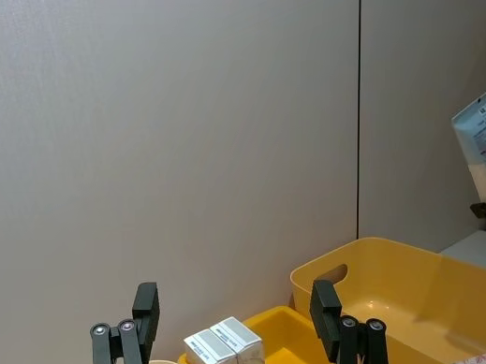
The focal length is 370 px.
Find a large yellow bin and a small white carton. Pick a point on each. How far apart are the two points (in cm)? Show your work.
Large yellow bin: pixel (449, 311), depth ≈ 53.4 cm
Small white carton: pixel (233, 332), depth ≈ 44.0 cm
Gap in the image plane ≈ 31.9 cm
Depth gap = 53.4 − 44.0 = 9.4 cm
Total distance = √(gap in the image plane² + depth gap²) = √(31.9² + 9.4²) = 33.3 cm
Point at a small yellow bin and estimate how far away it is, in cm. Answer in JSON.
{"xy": [291, 342], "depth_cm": 53.6}
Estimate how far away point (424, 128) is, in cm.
63.9
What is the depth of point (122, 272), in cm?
40.8
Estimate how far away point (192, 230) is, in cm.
44.2
